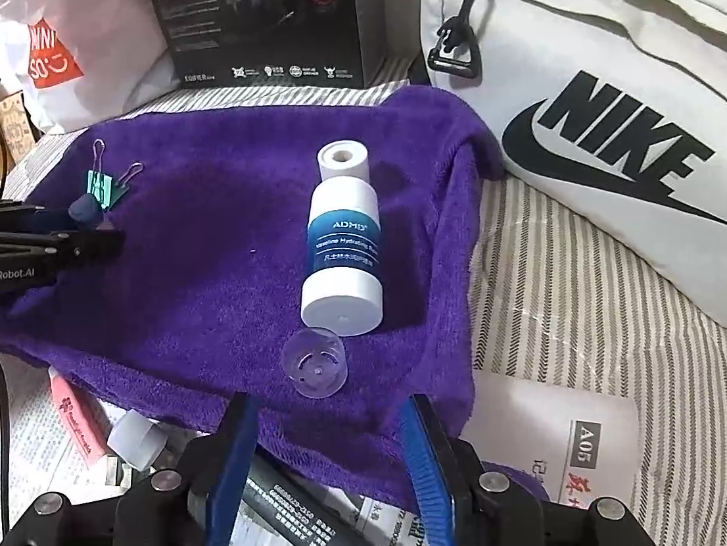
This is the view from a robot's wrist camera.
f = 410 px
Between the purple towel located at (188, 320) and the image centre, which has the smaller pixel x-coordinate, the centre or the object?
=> the object
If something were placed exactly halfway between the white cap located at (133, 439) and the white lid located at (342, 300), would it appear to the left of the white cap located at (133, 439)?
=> no
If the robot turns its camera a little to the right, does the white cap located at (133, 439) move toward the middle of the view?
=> no
